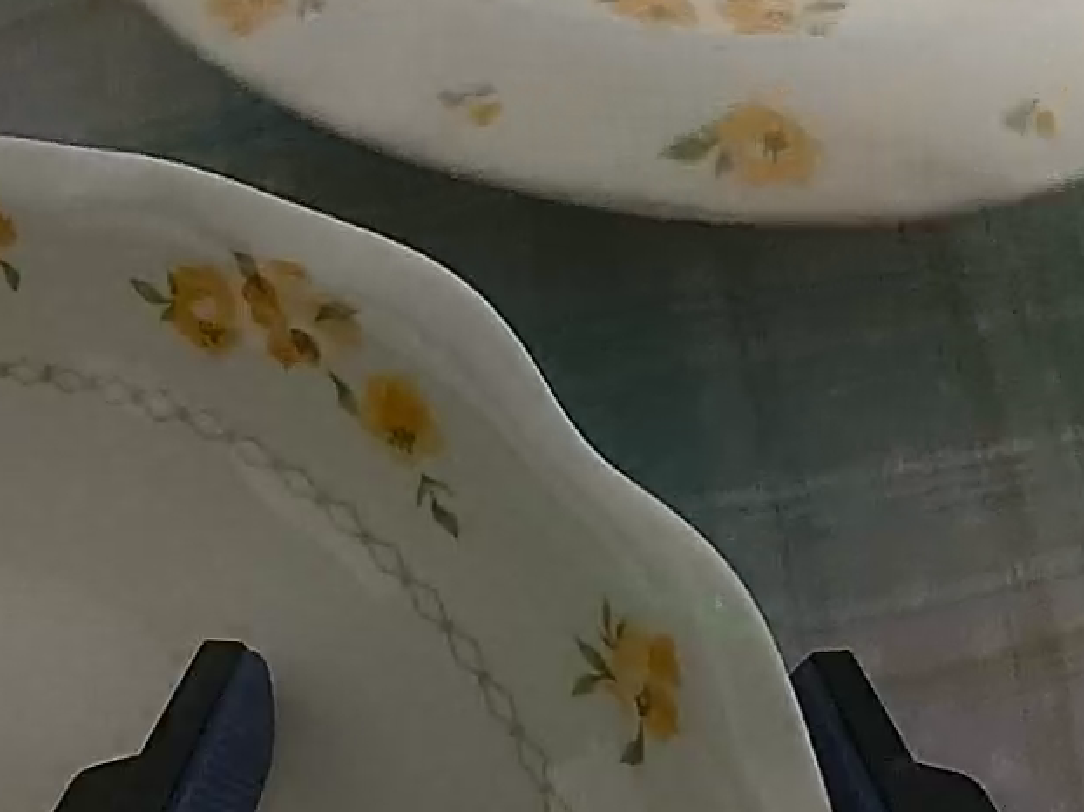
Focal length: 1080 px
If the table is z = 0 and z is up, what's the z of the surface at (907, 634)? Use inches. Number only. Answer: 0.0
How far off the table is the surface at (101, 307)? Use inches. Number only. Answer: 1.0
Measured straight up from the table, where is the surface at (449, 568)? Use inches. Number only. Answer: 0.9
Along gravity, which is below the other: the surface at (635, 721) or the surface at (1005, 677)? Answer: surface at (1005, 677)
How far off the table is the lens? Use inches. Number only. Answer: 5.3
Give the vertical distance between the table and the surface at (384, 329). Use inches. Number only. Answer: 1.3
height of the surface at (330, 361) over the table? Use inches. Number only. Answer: 1.1
